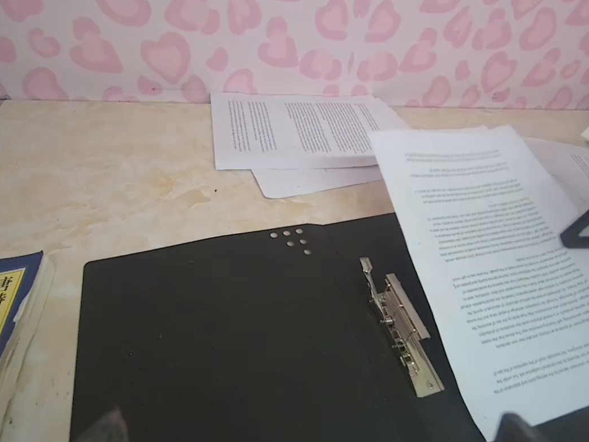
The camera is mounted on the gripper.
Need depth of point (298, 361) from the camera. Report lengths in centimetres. Estimated at 32.5 cm.
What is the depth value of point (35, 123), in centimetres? About 53.2 cm from the camera.
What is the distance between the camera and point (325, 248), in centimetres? I'd estimate 42.0 cm.
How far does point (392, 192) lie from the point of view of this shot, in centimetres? 40.0 cm or so.
